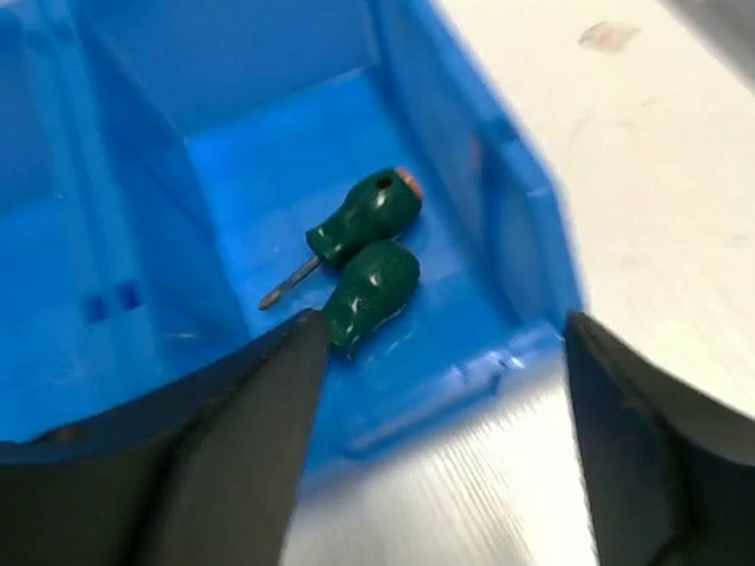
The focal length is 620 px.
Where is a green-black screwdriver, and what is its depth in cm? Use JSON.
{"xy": [379, 279], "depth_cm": 29.0}
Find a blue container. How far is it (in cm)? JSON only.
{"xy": [175, 107], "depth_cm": 34.7}
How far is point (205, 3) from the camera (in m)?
0.309
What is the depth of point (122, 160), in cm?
24.9
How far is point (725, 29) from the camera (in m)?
0.398
